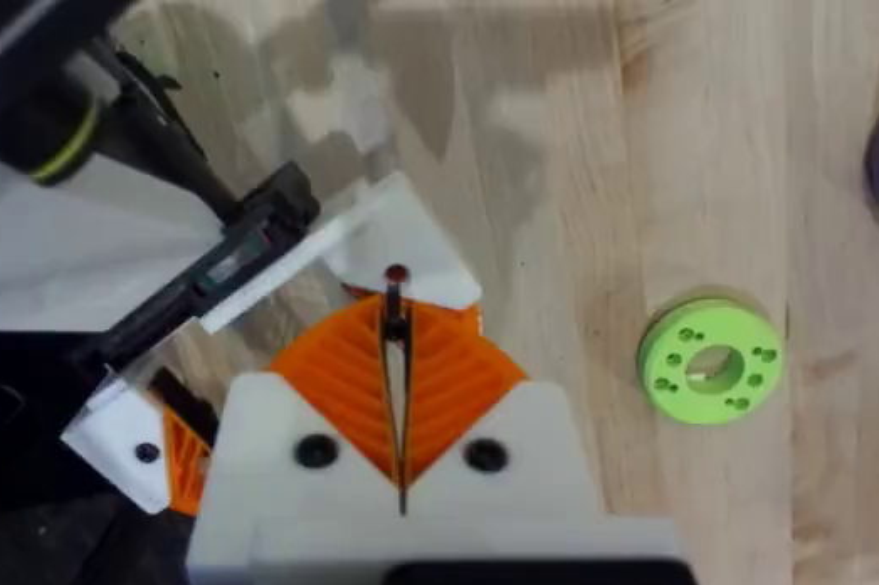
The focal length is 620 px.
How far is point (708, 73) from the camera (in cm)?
35.9
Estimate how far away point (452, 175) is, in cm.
38.7
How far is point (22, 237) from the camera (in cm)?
14.4
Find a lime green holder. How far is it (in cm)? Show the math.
Position in the image: (705, 400)
Edges: (639, 362), (782, 362)
Size in the image = 782 − 639 = 143 px
Real size ≈ 9.1 cm
Distance from the camera = focal length × real size ÷ size in the image = 620 × 9.1 ÷ 143 = 39.5 cm
